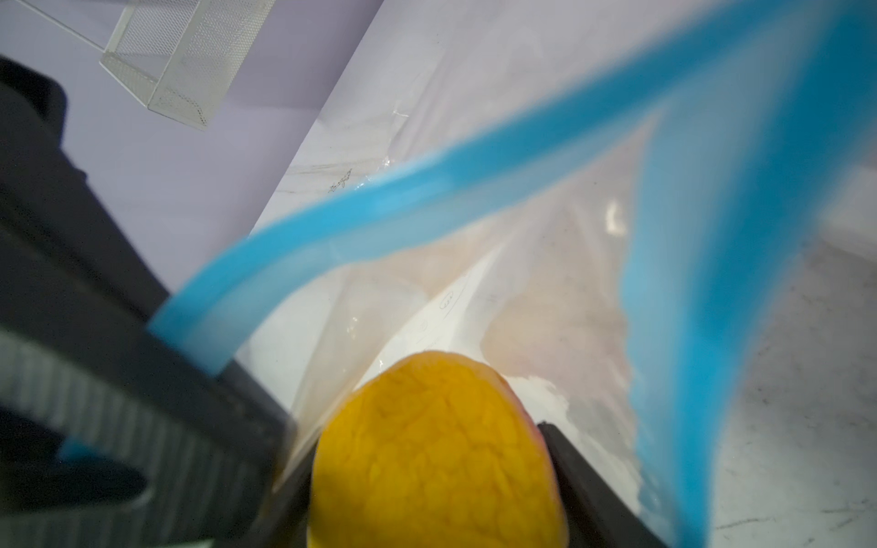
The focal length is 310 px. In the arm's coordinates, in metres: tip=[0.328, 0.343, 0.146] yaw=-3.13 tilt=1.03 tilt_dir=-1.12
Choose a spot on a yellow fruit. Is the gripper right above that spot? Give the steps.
Yellow fruit: at (418, 415)
Going straight down, the gripper lands at: (430, 440)
Error right in the picture ~ 0.017 m (as if seen from straight overhead; perspective puts the point's pixel left of the landing spot)
Error up in the picture ~ 0.007 m
Picture right, in the arm's axes = (cos(yaw), sin(yaw)) = (cos(-3.13), sin(-3.13)) = (-1.000, -0.012)
Picture up, in the arm's axes = (-sin(yaw), cos(yaw)) = (0.012, -1.000)
Move = error right * picture right + error up * picture up = 0.017 * (-1.000, -0.012) + 0.007 * (0.012, -1.000) = (-0.017, -0.007) m
Goal = tip + move = (0.328, 0.343) + (-0.017, -0.007) = (0.311, 0.336) m
Length of the move = sqrt((-0.017)**2 + (-0.007)**2) = 0.018 m
Lined up (within 0.02 m)? 0.018 < 0.02, so yes
